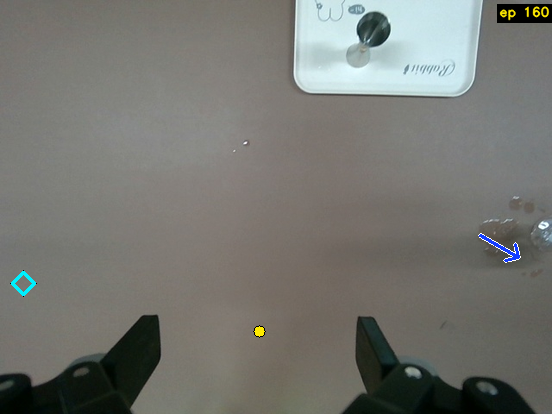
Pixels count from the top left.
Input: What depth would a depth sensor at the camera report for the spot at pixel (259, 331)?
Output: Around 65.1 centimeters.
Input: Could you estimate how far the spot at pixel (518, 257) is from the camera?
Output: Around 61.5 centimeters.
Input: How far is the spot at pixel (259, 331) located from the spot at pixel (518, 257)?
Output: Around 50.8 centimeters.
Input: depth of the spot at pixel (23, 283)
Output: Around 64.7 centimeters.
